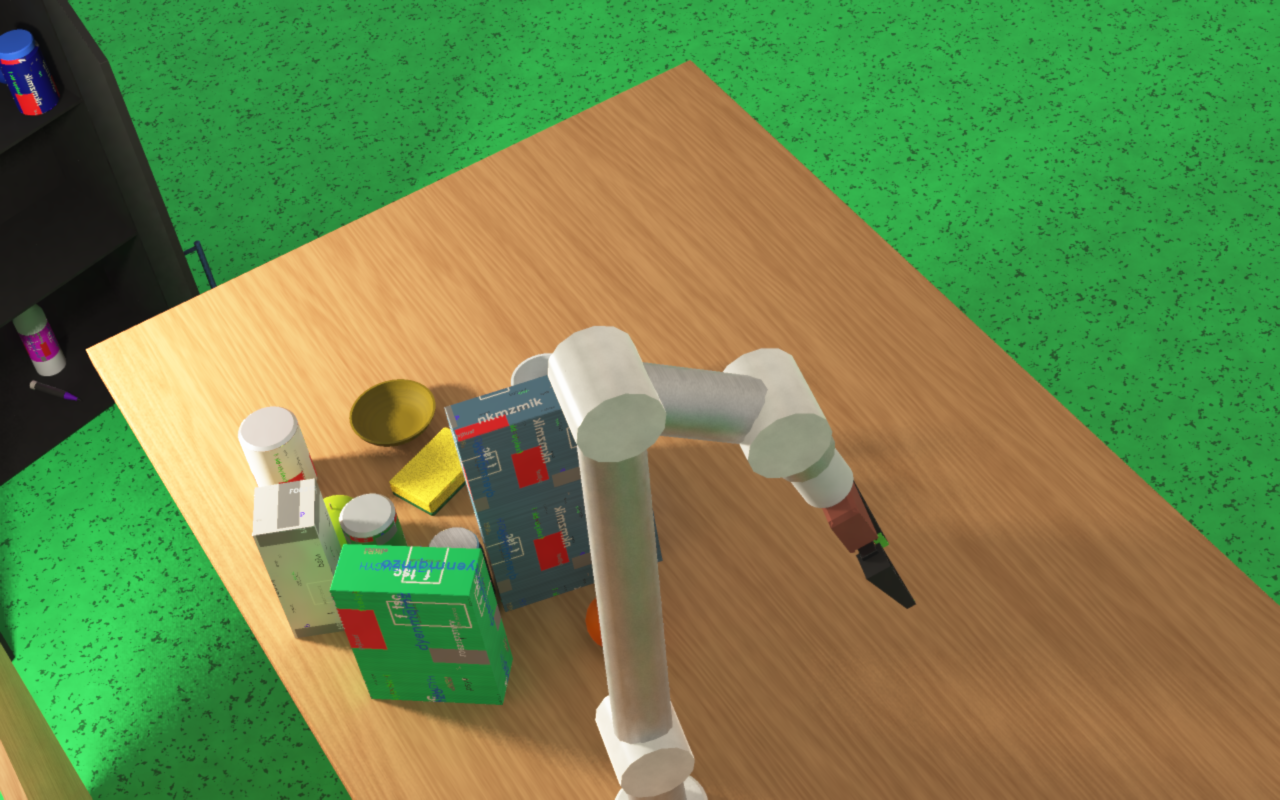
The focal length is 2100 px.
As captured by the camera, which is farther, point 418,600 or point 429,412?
point 429,412

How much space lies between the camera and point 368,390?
8.855 ft

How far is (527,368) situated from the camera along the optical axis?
2.632 m

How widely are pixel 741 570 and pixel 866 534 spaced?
1.762 ft

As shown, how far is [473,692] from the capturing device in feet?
7.748

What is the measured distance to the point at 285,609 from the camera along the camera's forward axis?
2.434 meters

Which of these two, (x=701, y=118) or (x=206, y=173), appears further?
(x=206, y=173)

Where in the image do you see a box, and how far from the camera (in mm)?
[423,623], 2274 mm

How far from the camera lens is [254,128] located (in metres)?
4.575

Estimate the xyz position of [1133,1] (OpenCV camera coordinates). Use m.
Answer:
(1.057, -0.854, 4.488)

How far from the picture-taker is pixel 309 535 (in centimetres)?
234.3

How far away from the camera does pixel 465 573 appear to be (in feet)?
7.366

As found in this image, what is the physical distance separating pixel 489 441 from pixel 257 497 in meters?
0.303

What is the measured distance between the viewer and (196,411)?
275.3 cm

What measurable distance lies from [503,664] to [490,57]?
98.78 inches

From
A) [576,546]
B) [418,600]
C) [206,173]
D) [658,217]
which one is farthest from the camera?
[206,173]

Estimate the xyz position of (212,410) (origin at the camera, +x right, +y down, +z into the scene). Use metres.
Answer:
(-0.561, 0.014, 2.751)

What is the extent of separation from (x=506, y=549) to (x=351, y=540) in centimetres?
18.7
